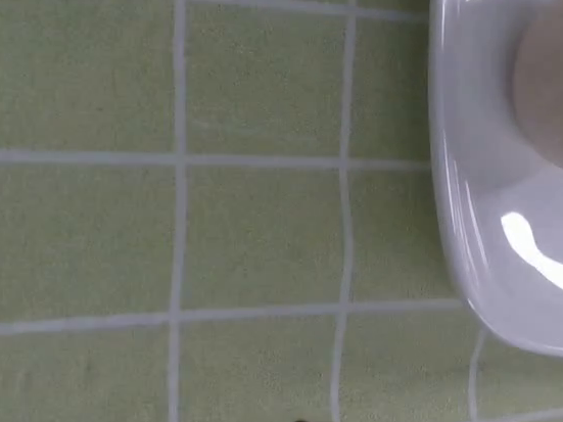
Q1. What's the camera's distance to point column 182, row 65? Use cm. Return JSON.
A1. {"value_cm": 22.4}

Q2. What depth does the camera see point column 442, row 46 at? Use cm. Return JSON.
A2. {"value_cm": 24.9}

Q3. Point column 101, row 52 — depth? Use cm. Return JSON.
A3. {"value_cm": 21.4}

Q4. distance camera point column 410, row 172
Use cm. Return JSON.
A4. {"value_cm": 25.7}

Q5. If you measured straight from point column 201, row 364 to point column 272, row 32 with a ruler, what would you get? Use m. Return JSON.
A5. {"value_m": 0.086}

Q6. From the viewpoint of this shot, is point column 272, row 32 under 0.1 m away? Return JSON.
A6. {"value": false}

